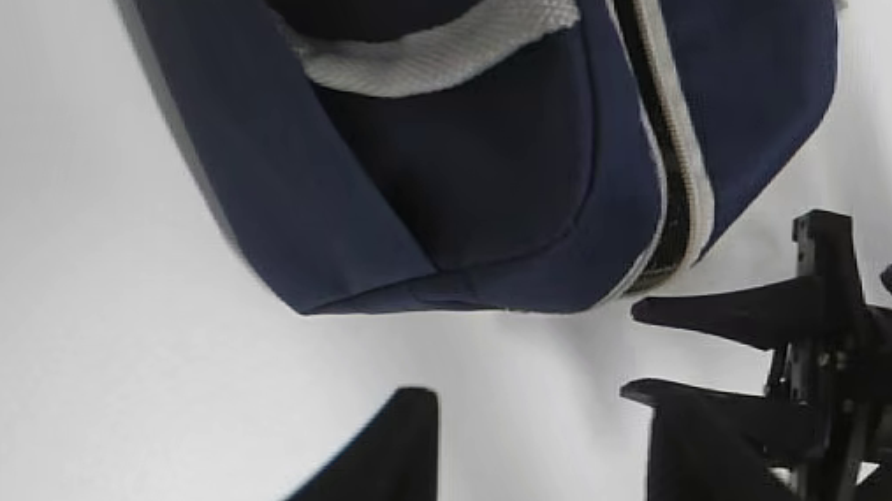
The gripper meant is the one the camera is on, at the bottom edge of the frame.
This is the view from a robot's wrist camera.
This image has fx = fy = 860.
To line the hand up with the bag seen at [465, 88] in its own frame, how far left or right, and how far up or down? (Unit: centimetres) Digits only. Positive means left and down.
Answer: 2.0, -3.7
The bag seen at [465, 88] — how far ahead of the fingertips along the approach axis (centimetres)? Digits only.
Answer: 10.5
